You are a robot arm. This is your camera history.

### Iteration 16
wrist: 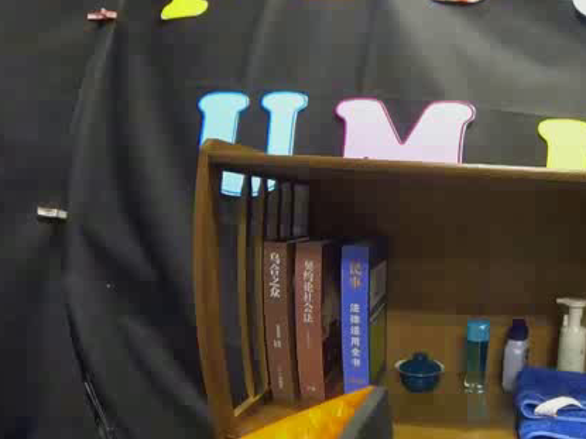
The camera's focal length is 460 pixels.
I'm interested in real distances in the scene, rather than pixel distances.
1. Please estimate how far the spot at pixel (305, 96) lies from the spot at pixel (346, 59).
The real-world distance between the spot at pixel (305, 96) and the spot at pixel (346, 59) is approximately 10.6 cm.
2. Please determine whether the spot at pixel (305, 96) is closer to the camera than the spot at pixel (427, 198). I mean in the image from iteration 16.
no

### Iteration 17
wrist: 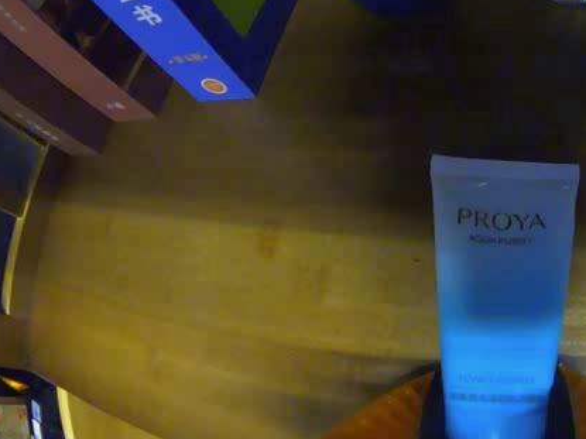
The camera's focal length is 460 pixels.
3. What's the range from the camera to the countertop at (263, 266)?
From the look of it, the countertop at (263, 266) is 18.6 cm from the camera.
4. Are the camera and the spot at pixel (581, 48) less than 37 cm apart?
yes
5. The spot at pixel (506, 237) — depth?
From where the picture was taken, the spot at pixel (506, 237) is about 10.0 cm away.
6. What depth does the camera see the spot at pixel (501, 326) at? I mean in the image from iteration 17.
The spot at pixel (501, 326) has a depth from the camera of 10.7 cm.

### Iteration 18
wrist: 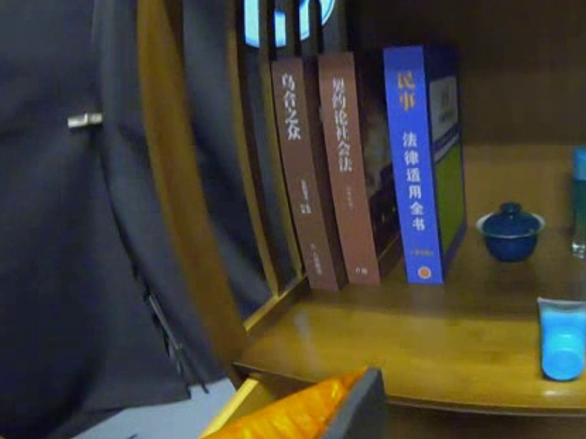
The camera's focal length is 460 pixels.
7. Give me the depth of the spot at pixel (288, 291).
The scene depth at the spot at pixel (288, 291) is 48.0 cm.
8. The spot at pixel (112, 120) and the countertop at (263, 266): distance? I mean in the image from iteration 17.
distance from the spot at pixel (112, 120) to the countertop at (263, 266) is roughly 15.2 cm
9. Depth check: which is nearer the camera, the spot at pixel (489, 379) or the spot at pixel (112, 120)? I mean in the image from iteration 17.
Checking the spot at pixel (489, 379) against the spot at pixel (112, 120), the one with less depth is the spot at pixel (489, 379).
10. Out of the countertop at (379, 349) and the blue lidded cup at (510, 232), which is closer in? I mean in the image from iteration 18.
Of the blue lidded cup at (510, 232) and the countertop at (379, 349), the one nearer the lens is the countertop.
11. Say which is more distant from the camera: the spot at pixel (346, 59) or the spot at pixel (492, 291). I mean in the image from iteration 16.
When the spot at pixel (346, 59) and the spot at pixel (492, 291) are compared by camera distance, the farther is the spot at pixel (346, 59).
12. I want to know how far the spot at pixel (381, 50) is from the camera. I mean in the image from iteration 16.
In camera coordinates, the spot at pixel (381, 50) has a depth of 77.6 cm.
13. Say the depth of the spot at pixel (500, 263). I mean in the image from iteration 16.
The distance from the camera to the spot at pixel (500, 263) comes out to 54.1 cm.
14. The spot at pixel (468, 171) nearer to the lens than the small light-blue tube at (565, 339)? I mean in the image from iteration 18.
no
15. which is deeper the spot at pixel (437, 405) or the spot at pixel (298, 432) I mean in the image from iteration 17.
Between the spot at pixel (437, 405) and the spot at pixel (298, 432), the greater distance from the camera belongs to the spot at pixel (298, 432).
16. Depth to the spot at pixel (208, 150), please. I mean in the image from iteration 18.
The spot at pixel (208, 150) has a depth from the camera of 115.6 cm.
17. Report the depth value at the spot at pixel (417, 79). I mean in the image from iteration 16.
In camera coordinates, the spot at pixel (417, 79) has a depth of 75.0 cm.
